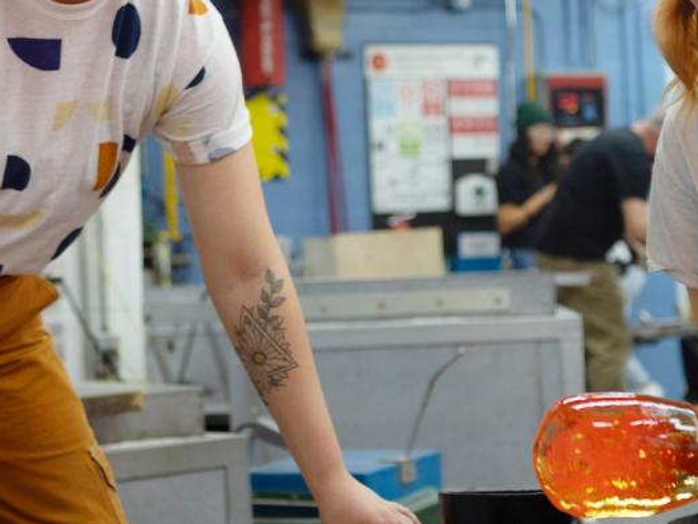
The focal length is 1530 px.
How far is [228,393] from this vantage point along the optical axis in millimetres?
4773

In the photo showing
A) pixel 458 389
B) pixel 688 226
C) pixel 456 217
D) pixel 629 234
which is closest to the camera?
pixel 688 226

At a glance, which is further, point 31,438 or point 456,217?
point 456,217

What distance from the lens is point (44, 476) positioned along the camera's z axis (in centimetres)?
188

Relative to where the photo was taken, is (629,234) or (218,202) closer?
(218,202)

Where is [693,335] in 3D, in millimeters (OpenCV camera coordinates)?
(1396, 302, 6147)

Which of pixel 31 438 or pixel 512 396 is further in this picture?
pixel 512 396

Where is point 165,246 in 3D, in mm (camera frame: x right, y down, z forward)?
(-938, -81, 8011)

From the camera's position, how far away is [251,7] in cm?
924

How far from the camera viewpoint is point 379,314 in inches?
183

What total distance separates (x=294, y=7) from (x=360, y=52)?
493 mm

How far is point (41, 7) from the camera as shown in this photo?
1685 millimetres

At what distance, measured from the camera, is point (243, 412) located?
4.52 m

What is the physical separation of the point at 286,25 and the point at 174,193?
1.41 meters

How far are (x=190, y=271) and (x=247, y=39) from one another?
143 centimetres

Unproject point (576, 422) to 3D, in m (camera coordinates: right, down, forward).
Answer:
(0.18, 0.13, 1.21)

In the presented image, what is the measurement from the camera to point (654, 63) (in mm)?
10000

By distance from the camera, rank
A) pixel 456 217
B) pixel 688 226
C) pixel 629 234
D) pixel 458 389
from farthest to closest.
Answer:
pixel 456 217 > pixel 629 234 > pixel 458 389 > pixel 688 226

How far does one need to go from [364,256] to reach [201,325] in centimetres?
89

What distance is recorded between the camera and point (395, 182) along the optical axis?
31.1ft

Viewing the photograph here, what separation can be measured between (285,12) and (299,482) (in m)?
6.36

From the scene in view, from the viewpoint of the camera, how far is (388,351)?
444 cm

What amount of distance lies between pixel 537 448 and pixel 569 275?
4387mm
